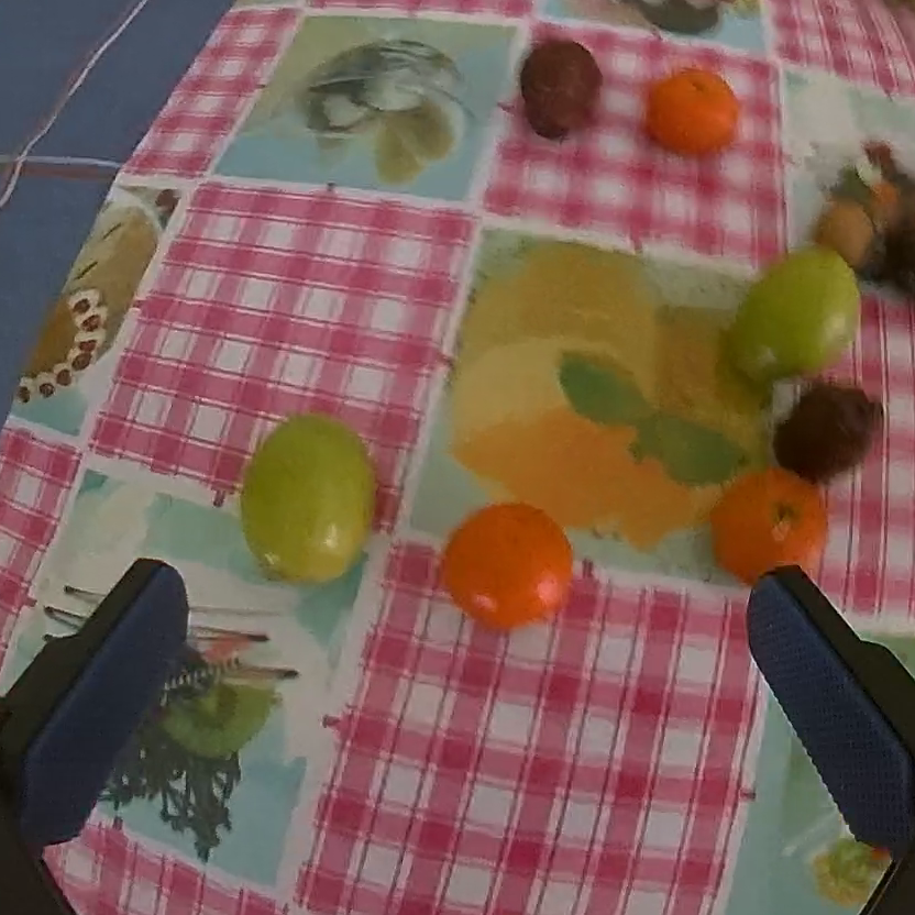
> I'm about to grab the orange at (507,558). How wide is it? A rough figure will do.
0.04 metres or so.
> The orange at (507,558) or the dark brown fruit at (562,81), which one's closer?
The orange is nearer.
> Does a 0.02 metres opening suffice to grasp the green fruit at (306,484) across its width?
No
